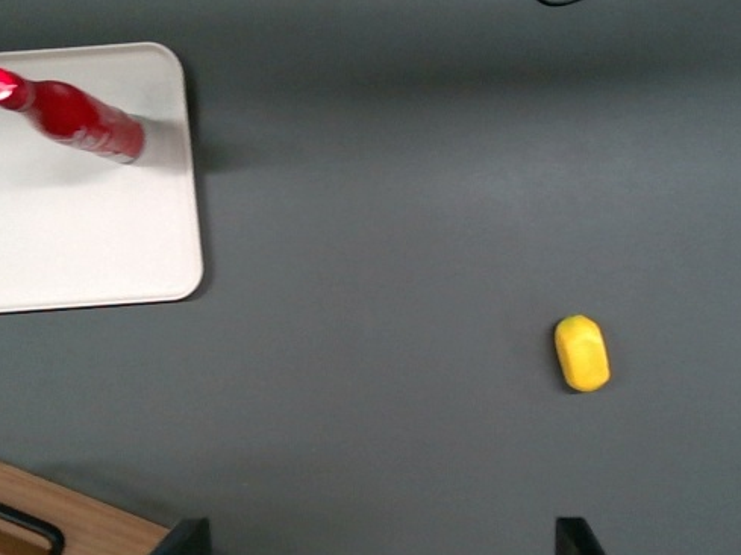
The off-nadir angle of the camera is 4°.
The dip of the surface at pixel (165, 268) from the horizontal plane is 1°.
